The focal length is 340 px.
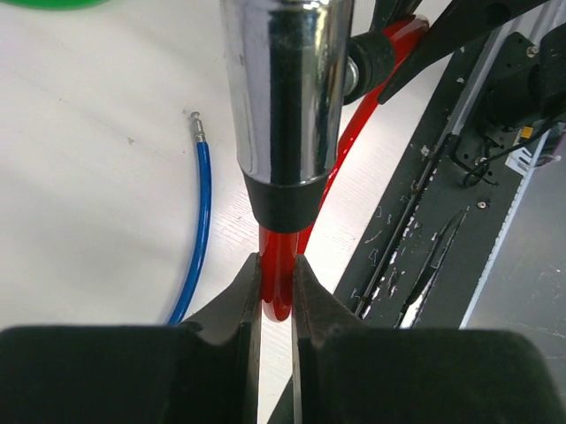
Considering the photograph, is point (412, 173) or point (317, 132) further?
point (412, 173)

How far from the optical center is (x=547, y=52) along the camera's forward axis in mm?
338

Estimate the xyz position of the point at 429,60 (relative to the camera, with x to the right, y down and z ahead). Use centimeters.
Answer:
(6.0, -6.5, 14.1)

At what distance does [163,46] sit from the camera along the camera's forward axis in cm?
35.5

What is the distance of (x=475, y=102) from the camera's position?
0.435 m

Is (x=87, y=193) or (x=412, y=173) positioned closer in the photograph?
(x=87, y=193)

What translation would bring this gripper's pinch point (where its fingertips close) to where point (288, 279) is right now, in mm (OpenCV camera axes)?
(5, 4, -25)

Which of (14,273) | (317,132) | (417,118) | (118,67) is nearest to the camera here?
(317,132)

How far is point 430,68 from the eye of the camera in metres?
0.428

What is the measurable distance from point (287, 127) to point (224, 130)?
31.0 cm

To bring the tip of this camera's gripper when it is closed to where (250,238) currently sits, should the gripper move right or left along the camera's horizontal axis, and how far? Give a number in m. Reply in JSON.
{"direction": "left", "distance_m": 0.033}

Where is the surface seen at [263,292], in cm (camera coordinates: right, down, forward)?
(-0.8, 2.9, 13.2)

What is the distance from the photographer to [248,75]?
2.63 inches

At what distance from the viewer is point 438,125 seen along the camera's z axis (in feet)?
1.455

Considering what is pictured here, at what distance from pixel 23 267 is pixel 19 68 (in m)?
0.190

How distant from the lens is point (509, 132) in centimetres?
43.4

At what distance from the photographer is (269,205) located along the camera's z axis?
0.089 meters

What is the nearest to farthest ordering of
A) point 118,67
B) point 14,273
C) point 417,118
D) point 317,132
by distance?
1. point 317,132
2. point 14,273
3. point 118,67
4. point 417,118

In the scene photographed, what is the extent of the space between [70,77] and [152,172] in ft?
0.397

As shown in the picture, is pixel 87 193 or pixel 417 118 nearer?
pixel 87 193

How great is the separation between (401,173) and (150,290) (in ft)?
1.048

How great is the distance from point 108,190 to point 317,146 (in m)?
0.319

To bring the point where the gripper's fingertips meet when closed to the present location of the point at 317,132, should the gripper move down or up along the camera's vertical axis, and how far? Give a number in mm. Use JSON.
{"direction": "up", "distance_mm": 37}

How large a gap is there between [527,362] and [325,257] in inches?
14.01

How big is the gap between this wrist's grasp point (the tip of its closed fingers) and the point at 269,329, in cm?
24.4

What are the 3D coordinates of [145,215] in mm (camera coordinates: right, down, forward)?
(-141, -1, 345)

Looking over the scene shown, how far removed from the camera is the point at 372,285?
41.0cm
